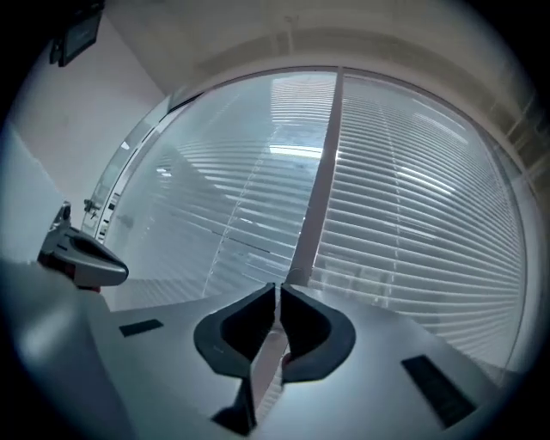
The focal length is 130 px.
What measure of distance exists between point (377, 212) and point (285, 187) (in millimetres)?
175

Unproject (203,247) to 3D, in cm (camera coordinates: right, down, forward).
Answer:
(-15.5, 6.3, 25.2)

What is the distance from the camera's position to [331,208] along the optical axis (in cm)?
20.7

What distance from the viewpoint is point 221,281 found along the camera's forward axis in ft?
0.71

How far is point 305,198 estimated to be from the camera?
23.3 centimetres

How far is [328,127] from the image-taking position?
10.80 inches

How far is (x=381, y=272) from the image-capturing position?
154mm

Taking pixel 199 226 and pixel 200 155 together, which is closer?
pixel 199 226

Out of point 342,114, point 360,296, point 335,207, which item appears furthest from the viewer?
point 342,114

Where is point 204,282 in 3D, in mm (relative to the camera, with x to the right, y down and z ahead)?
(-143, 127, 223)

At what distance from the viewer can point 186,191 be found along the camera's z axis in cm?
33.7

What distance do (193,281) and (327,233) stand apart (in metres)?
0.28

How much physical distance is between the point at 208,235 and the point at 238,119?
442 mm

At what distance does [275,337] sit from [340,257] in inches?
5.78

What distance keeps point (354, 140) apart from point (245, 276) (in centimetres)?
37.3

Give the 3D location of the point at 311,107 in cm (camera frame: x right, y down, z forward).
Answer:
(11.7, -36.7, 34.6)

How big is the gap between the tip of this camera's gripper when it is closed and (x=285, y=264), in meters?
0.10

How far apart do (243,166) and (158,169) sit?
486 mm

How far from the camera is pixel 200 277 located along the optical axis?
0.23 meters

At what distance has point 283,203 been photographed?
24.4 centimetres

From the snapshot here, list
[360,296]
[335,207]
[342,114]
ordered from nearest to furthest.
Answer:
[360,296], [335,207], [342,114]

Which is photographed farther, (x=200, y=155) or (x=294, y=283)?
(x=200, y=155)

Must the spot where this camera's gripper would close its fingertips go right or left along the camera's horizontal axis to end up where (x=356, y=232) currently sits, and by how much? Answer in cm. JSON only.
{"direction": "right", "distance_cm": 13.4}

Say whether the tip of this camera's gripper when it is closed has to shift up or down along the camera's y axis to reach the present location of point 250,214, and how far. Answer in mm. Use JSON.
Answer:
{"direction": "up", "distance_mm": 61}

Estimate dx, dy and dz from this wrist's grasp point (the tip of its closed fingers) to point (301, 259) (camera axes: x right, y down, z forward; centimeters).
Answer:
(4.3, 0.6, 7.5)

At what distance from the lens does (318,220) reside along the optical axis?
19.6 centimetres

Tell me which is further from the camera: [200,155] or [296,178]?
[200,155]
